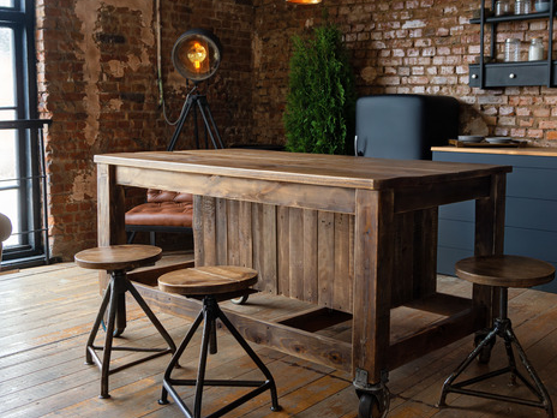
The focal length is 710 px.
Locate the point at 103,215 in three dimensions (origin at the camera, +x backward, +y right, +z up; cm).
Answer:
(-387, -95, -4)

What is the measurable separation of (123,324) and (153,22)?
10.4 feet

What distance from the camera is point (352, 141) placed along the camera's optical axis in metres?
6.07

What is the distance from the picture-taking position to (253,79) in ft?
22.9

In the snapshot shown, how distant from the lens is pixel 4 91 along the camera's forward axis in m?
5.26

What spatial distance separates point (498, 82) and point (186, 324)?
2.96m

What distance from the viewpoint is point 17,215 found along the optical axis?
5388 mm

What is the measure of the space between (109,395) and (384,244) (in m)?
1.31

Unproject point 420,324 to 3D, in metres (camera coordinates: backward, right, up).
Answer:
(-3.98, 0.79, -0.65)

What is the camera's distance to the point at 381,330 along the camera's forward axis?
271cm

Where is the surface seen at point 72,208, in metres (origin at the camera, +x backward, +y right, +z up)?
(-5.53, -1.59, 0.00)

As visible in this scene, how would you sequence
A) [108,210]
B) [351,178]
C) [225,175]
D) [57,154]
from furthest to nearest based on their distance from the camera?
[57,154] → [108,210] → [225,175] → [351,178]

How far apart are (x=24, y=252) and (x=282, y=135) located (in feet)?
8.64

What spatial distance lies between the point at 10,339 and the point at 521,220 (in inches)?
128

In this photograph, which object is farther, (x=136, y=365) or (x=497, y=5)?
(x=497, y=5)

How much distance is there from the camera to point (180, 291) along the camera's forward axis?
8.39ft

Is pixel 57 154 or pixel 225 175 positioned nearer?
pixel 225 175

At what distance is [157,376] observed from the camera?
3.19 m

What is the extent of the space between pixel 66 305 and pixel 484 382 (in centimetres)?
246

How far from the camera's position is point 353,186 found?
264 cm

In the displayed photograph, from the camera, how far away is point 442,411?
2.83m

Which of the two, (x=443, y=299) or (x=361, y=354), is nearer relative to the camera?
(x=361, y=354)

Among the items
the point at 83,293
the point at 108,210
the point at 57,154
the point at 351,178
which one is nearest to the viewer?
the point at 351,178
